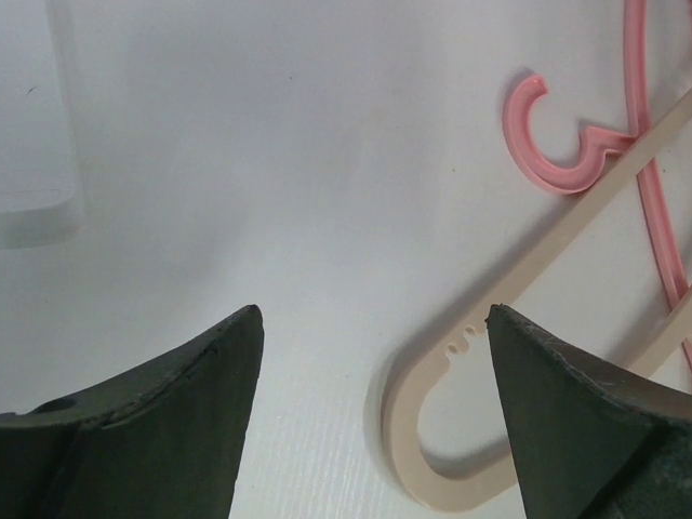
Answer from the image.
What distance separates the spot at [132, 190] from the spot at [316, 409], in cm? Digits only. 12.3
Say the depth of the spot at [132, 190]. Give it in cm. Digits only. 20.3
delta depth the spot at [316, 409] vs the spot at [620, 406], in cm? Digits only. 14.2
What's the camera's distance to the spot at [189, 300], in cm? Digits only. 20.2
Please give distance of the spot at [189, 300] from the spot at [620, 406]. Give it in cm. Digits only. 17.2
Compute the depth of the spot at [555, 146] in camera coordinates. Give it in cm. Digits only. 29.1
